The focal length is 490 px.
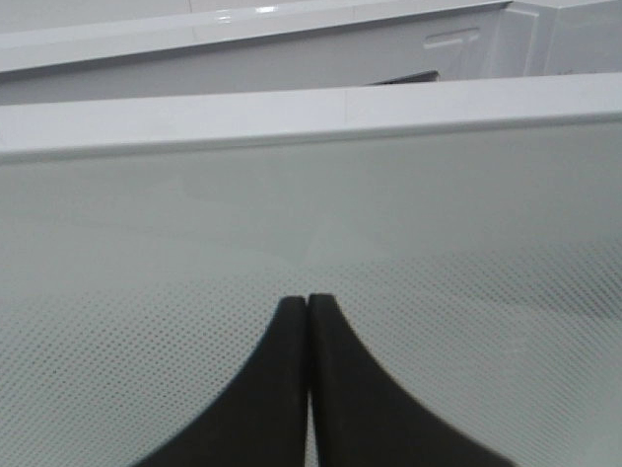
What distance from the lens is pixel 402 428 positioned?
0.220 feet

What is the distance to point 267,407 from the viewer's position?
0.074 m

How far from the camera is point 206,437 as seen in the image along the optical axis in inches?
2.62

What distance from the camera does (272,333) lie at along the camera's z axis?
98 mm

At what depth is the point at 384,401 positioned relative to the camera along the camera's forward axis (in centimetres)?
7.5

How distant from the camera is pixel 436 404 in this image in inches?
6.46

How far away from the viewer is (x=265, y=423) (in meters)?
0.070

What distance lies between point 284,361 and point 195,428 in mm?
22

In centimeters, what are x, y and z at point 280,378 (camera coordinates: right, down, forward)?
(-0.5, 2.4, 8.3)

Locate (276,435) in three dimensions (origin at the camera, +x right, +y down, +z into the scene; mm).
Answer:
(-5, 27, 66)

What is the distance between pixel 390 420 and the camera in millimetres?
70

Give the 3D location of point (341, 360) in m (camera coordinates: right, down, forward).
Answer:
(0.005, 0.023, 0.088)

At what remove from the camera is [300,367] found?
0.089m
